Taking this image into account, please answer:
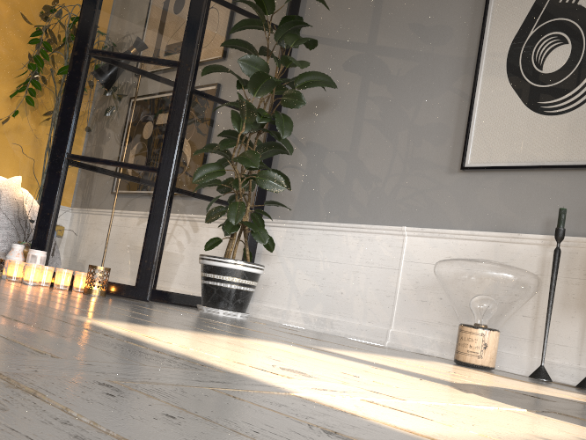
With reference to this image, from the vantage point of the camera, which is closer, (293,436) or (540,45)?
(293,436)

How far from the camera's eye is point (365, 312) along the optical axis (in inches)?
158

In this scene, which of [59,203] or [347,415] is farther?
[59,203]

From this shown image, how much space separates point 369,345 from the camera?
11.8 feet

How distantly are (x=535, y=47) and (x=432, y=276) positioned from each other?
116cm

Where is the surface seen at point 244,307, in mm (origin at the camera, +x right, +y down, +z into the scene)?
(-258, 461, 4107)

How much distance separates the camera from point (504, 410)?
159cm

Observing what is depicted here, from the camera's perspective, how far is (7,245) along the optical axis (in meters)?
4.10

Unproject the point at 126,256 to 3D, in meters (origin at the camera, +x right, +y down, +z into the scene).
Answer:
(-0.83, 0.18, 3.85)

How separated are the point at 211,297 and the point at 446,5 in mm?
1944

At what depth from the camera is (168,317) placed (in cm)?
289

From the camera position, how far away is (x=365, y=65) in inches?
173

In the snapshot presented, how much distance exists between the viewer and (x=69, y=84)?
3.95 metres

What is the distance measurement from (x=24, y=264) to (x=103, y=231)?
0.41 meters

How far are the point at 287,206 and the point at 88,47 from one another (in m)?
1.46

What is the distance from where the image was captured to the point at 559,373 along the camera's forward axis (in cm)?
317

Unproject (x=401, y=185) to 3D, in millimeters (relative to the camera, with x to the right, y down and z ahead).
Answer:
(559, -179, 4012)

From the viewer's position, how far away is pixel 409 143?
4.03 m

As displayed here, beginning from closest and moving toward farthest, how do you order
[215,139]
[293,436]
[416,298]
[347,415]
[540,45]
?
1. [293,436]
2. [347,415]
3. [540,45]
4. [416,298]
5. [215,139]

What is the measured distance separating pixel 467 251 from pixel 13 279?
6.97 ft

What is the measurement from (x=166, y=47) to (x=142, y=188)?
0.73m

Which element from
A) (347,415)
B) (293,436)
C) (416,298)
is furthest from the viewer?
(416,298)

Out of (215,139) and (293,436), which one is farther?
(215,139)
